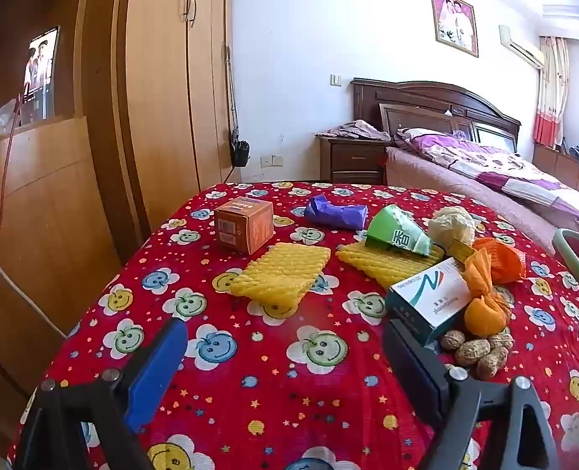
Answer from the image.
Operator: Determine the distance from the spot at pixel (x=361, y=422) to the spot at pixel (x=353, y=248). Give it in inches. Digits only.
Robot: 6.3
Operator: Verify: the spot at pixel (x=176, y=130) has smaller depth from the camera than the spot at pixel (x=447, y=181). Reply YES or NO.
Robot: YES
Operator: Camera-to-spot at pixel (x=178, y=144) range? Give it in inches. Digits only.
Robot: 24.5
Operator: Out of the spot at pixel (x=361, y=422) and the spot at pixel (x=386, y=362), which one is the farther away?
Robot: spot at pixel (x=386, y=362)
Operator: how far away is the spot at pixel (x=213, y=247) from the camera in this shot
Give it in inches. Digits only.
Robot: 10.9
Operator: Please tell me the depth of the spot at pixel (x=353, y=248) as seen from the camera. Give it in inches. Digits only.
Robot: 9.5
Operator: For the log: distance between the spot at pixel (x=447, y=181) and the spot at pixel (x=213, y=247)? Give it in inches. Digits only.
Robot: 47.2
